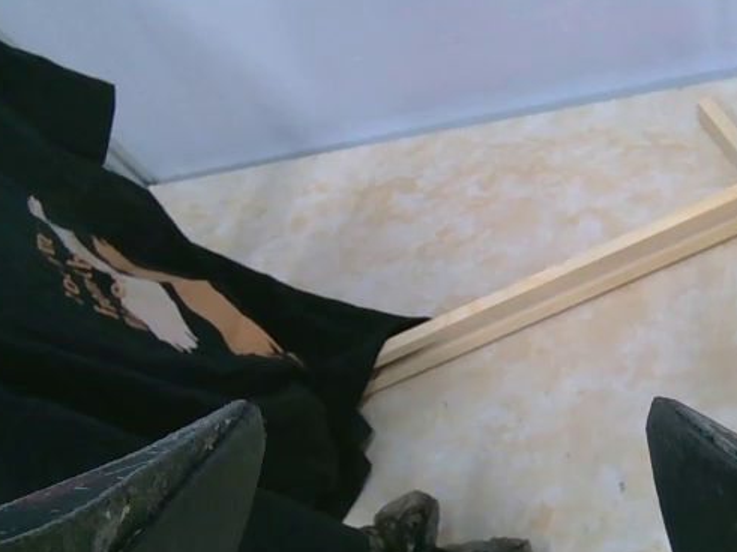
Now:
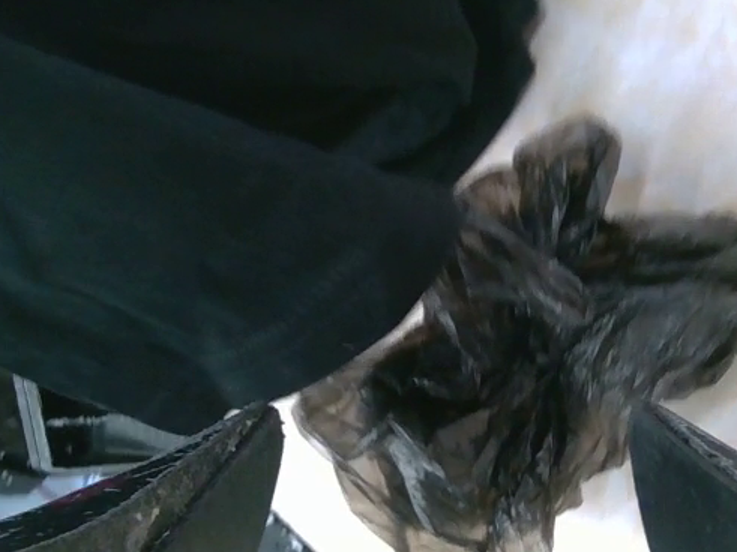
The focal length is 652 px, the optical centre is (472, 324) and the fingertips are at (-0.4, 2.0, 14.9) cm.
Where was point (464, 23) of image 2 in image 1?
[333, 441]
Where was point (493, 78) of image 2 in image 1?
[346, 473]
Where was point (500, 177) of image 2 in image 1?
[369, 531]
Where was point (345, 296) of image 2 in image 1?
out of view
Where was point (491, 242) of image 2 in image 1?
out of view
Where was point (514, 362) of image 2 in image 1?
out of view
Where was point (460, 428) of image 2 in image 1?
out of view
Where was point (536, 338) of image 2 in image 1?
out of view
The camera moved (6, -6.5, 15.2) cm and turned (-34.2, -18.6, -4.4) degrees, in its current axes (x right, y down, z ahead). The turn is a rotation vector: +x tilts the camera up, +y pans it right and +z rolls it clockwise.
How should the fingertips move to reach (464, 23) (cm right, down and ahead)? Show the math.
Same point in image 1: (333, 441)
Lens distortion: small
Without the rotation = (333, 441) rotated by (34.2, 18.6, 4.4) degrees = (558, 28)
Disparity in x = 558 - 464 = 94 px
Pixels from centre = 558 - 472 = 86 px
Depth = (focal length * move right - pixels from centre * move ahead) / disparity = (652 * 6 - 86 * 15.2) / 94 = (3912 - 1307.2) / 94 = 2604.8 / 94 = 27.7 cm
Right of the camera = (x - centre x) * depth / focal length = (464 - 472) * 27.7 / 652 = -0.3 cm
Down from the camera = (y - centre y) * depth / focal length = (23 - 324) * 27.7 / 652 = -12.8 cm
From the fingertips = (right, down, depth) - fingertips = (-0.3, -12.8, 27.7) - (-0.4, 2.0, 14.9) = (0.1, -14.8, 12.8) cm
Between the fingers? no
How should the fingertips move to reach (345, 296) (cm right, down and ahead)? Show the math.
Same point in image 1: out of view, so can't triangulate
Depth ~ 15.1 cm
Right of the camera = (x - centre x) * depth / focal length = (345 - 472) * 15.1 / 652 = -2.9 cm
Down from the camera = (y - centre y) * depth / focal length = (296 - 324) * 15.1 / 652 = -0.6 cm
From the fingertips = (right, down, depth) - fingertips = (-2.9, -0.6, 15.1) - (-0.4, 2.0, 14.9) = (-2.5, -2.6, 0.2) cm
Between the fingers? no
